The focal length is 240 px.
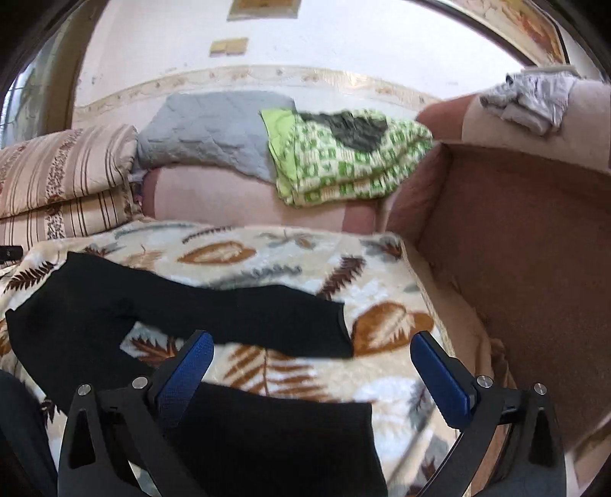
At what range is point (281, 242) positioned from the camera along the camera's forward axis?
0.55m

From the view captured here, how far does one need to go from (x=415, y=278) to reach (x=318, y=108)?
737mm

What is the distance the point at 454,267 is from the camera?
0.49 meters

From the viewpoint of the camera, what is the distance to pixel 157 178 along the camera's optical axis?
24.86 inches

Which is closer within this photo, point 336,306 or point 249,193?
point 336,306

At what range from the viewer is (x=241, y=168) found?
2.045ft

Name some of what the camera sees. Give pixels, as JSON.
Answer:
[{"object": "pink sofa", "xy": [515, 237]}]

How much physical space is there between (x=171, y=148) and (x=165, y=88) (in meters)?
0.50

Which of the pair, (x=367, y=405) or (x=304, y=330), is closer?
(x=367, y=405)

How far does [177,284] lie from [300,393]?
0.798ft

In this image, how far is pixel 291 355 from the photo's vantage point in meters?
0.26

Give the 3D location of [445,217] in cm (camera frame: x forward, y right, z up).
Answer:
(58.0, 38.1, 12.9)

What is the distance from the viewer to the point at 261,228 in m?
0.63

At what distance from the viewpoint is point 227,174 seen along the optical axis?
2.090 ft

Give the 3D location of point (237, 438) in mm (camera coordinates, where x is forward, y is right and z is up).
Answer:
(149, -62, -147)

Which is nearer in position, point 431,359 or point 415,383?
point 431,359

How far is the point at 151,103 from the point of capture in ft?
2.35

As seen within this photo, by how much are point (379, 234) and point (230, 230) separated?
421 millimetres
